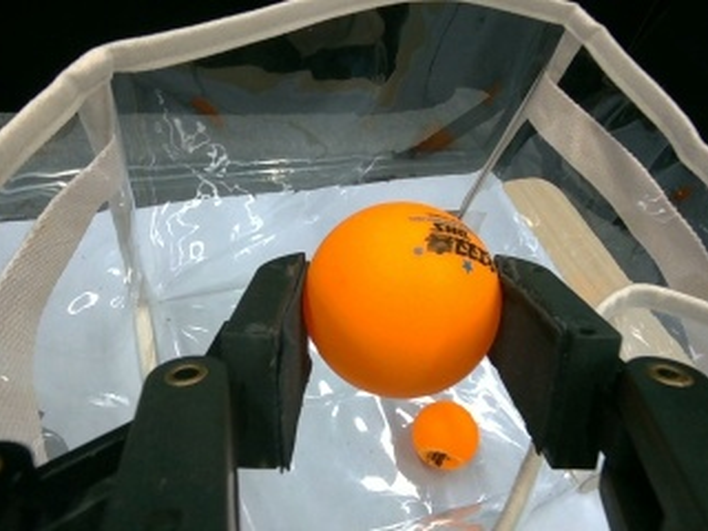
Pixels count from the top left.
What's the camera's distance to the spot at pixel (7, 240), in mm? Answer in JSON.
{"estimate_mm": 324}

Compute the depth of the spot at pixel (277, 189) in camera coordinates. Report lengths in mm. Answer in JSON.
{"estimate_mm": 383}

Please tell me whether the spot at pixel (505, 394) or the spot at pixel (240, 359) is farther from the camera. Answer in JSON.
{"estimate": "spot at pixel (505, 394)"}

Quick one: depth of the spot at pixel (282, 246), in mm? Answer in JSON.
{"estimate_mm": 370}

